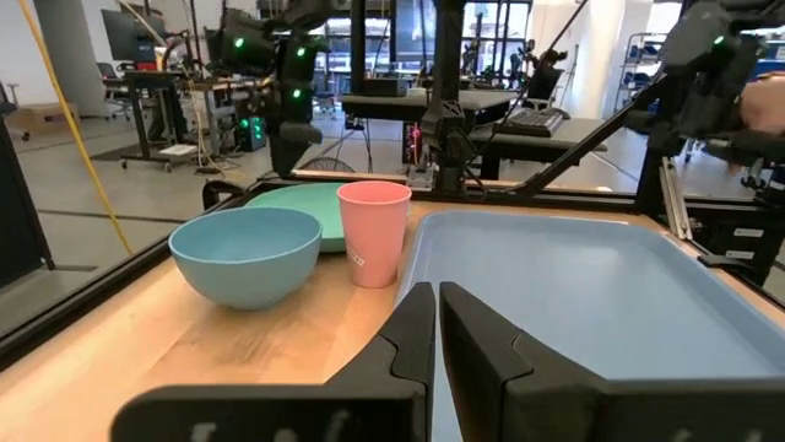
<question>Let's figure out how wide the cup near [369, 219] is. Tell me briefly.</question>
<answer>Around 6.7cm, I'd say.</answer>
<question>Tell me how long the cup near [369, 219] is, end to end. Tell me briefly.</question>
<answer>It measures roughly 12.7cm.</answer>
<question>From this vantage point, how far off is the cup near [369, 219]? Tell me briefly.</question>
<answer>Close to 42.4cm.</answer>
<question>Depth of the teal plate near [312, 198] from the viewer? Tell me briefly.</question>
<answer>68.8cm.</answer>
